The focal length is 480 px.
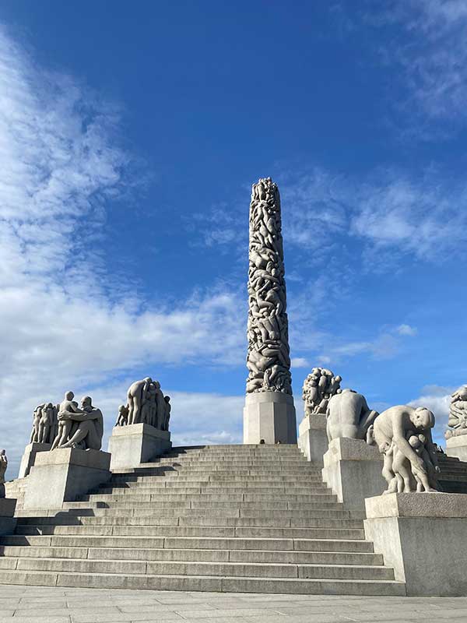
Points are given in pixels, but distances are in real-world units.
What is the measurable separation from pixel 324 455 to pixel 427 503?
4525mm

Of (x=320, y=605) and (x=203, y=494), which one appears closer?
(x=320, y=605)

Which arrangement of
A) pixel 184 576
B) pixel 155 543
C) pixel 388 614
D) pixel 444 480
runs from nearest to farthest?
pixel 388 614, pixel 184 576, pixel 155 543, pixel 444 480

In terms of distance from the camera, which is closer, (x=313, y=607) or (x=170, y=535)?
(x=313, y=607)

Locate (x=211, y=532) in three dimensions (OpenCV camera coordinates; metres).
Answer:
(-0.43, 4.26, 9.18)

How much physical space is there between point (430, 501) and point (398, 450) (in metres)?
0.92

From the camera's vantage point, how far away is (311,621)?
16.2 ft

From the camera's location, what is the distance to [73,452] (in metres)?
12.9

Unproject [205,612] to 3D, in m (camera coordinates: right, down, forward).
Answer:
(-0.31, 3.41, 5.39)

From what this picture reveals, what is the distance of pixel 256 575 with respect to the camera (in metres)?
7.46

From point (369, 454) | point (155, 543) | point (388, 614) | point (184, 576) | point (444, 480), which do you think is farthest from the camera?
point (444, 480)

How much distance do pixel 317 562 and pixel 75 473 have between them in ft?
24.4

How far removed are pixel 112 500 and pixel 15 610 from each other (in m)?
6.84

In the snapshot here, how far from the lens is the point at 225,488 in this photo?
1173 centimetres

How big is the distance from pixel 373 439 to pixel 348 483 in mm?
1231

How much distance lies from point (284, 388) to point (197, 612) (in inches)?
682

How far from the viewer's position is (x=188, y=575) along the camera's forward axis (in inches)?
294

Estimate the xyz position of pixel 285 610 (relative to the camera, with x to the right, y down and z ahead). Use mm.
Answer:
(611, 3523, 5609)

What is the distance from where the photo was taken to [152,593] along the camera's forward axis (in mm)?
6758

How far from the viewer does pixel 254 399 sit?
72.5ft

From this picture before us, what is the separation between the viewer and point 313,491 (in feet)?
37.4

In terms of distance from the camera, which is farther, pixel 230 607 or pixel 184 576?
pixel 184 576

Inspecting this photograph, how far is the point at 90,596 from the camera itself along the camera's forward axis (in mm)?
6508
